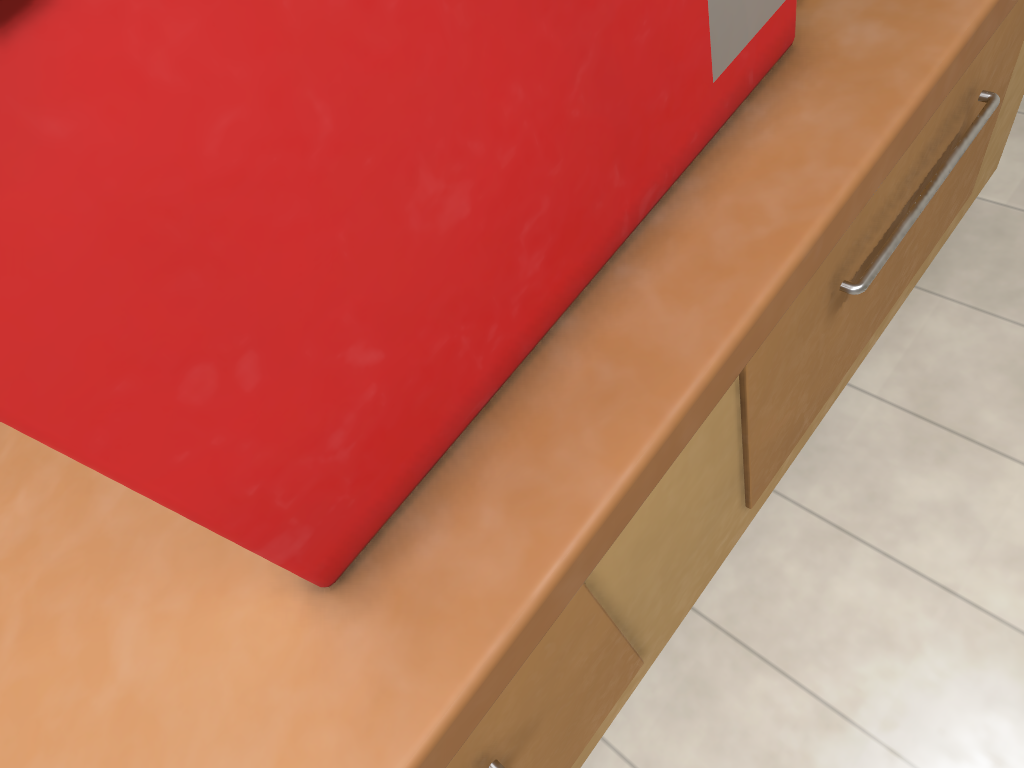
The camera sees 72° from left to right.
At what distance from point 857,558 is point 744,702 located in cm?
35.1

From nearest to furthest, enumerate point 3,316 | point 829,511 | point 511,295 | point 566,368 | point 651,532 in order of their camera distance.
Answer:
point 3,316, point 511,295, point 566,368, point 651,532, point 829,511

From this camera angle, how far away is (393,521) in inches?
20.97

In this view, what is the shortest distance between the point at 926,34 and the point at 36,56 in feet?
2.255

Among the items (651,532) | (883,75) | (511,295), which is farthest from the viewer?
(651,532)

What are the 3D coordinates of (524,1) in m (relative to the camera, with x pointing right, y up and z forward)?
(0.007, 0.217, 0.396)

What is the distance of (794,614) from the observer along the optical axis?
133.1 cm

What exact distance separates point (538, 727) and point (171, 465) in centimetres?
71.0

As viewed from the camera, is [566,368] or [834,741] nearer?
[566,368]

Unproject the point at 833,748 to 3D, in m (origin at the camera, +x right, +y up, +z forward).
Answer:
(0.554, -0.629, 1.208)

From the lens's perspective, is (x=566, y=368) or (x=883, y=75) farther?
(x=883, y=75)

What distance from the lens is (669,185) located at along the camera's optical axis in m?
0.610

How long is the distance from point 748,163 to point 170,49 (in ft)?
1.580

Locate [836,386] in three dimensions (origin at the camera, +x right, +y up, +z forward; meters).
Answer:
(0.619, -0.005, 1.336)

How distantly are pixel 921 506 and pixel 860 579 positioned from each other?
19.2cm

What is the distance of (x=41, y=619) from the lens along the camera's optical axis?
584 mm

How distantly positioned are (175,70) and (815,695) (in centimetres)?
137.0

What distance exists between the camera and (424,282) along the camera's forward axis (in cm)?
44.0

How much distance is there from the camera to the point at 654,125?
551mm

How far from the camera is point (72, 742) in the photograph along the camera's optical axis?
517mm

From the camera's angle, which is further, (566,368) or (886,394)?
(886,394)

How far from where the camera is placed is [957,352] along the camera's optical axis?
58.88 inches

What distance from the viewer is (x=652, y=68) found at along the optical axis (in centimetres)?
51.5
